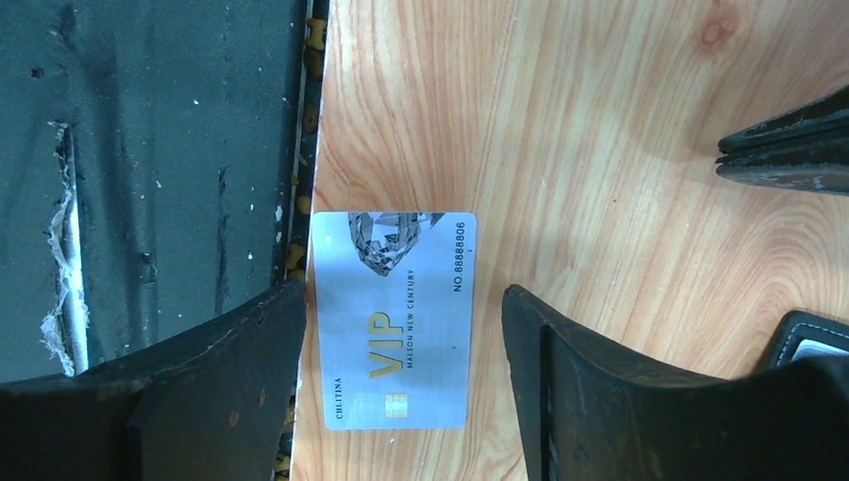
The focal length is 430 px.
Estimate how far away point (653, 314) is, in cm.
15.6
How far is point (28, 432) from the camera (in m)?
0.049
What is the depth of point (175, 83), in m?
0.125
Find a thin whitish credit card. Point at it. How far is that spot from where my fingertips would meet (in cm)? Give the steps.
Where the fingertips would meet: at (403, 290), depth ≈ 14.9 cm
Thin whitish credit card: at (393, 258), depth ≈ 14.5 cm
Ahead = object depth − fingertip depth = 14.5 − 14.9 = -0.4 cm
Right of the fingertips ≈ -0.3 cm
Down from the fingertips ≈ -1.1 cm
Straight-line distance = √(ahead² + right² + down²) = √((-0.4)² + (-0.3)² + (-1.1)²) = 1.2 cm
